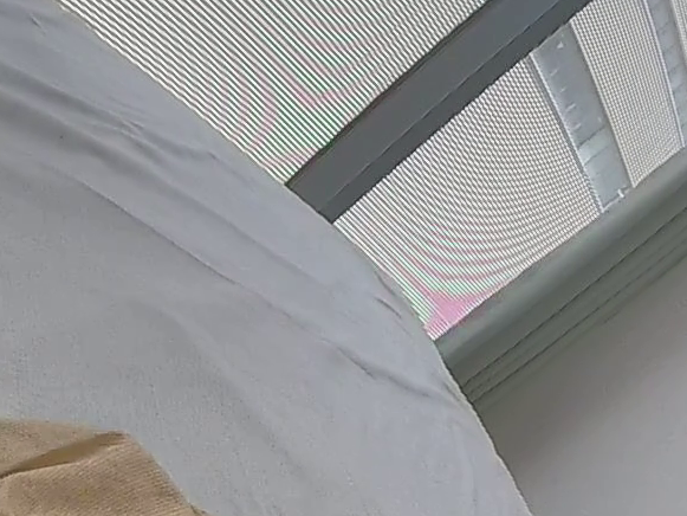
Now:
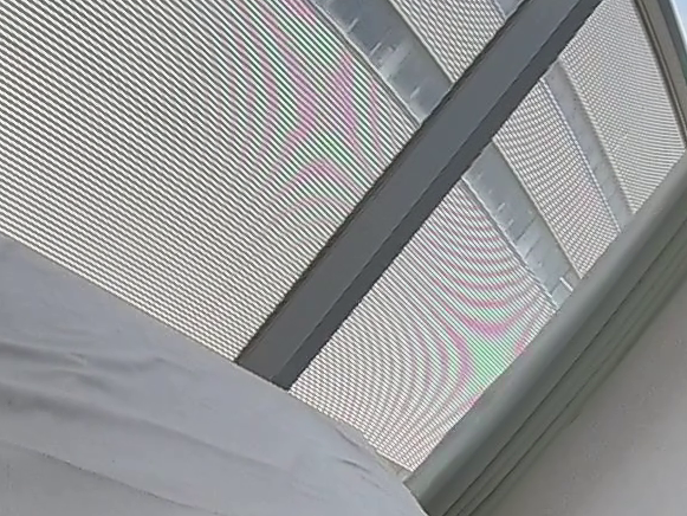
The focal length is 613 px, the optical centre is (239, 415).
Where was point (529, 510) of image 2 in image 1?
[547, 398]
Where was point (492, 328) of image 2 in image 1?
[536, 212]
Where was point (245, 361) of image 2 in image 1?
[293, 187]
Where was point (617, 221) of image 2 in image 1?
[686, 133]
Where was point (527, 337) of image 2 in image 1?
[581, 223]
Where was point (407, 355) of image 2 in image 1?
[458, 213]
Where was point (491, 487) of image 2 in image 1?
[515, 366]
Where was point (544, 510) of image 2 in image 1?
[562, 401]
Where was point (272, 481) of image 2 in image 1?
[310, 289]
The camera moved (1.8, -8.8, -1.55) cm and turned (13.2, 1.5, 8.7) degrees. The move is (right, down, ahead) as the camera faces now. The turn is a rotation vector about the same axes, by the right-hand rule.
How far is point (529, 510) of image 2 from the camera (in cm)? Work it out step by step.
In image 1: (547, 398)
Lens distortion: too large to triangulate
Depth ≈ 204.7 cm
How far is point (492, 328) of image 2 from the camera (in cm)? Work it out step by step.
In image 1: (536, 212)
Lens distortion: too large to triangulate
Depth ≈ 182.4 cm
